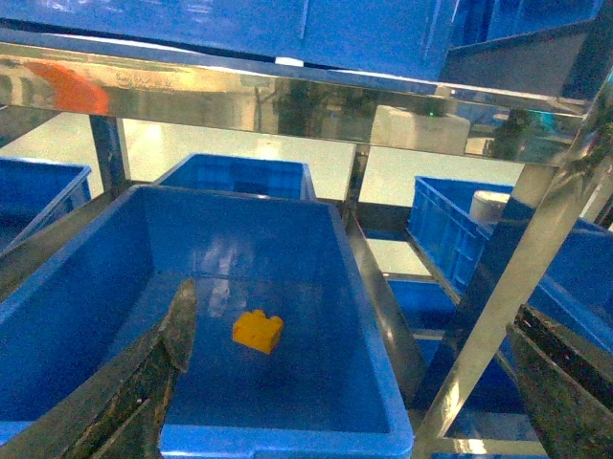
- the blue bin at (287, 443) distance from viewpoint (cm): 26.5
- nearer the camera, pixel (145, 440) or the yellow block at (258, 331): pixel (145, 440)
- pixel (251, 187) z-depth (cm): 112.1
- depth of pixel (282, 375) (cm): 54.1
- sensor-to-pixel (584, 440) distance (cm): 7.7
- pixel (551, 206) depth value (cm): 29.6
